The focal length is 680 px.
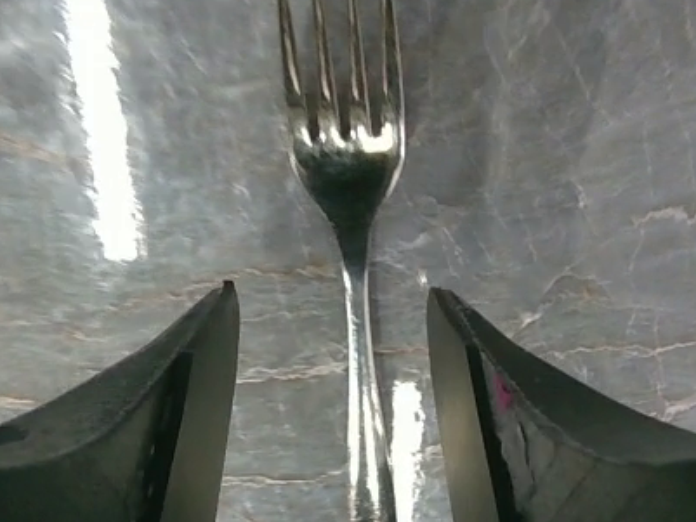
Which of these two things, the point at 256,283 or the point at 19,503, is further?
the point at 256,283

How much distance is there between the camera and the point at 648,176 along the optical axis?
0.16 m

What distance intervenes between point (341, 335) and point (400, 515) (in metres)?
0.07

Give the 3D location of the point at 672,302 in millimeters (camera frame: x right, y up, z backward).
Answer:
(85, -11, -179)

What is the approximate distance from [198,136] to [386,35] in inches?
1.91

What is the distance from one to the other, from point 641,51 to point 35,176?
0.14 metres

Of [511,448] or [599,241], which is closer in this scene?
[511,448]

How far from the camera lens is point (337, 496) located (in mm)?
213

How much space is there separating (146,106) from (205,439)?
0.08 metres

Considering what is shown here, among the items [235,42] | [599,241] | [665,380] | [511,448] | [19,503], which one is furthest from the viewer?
[665,380]

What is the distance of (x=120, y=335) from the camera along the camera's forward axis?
0.18m

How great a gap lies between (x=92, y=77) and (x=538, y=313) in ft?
0.41

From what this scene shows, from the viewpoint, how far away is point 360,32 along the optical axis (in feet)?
0.47

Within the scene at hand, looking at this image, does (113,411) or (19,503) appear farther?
(113,411)

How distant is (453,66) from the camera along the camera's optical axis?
14.8 centimetres

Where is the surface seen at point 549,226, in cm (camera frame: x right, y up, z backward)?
(5.0, 0.9, -16.8)

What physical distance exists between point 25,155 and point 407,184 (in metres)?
0.09

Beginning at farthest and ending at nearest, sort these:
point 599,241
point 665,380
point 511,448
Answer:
point 665,380 > point 599,241 > point 511,448

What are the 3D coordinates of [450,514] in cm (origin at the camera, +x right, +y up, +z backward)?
(3.2, -7.8, -21.7)

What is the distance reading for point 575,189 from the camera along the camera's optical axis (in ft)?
0.53

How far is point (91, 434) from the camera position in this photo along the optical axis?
0.242 feet

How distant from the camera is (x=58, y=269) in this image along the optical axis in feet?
0.57

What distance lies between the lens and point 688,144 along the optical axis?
157 millimetres
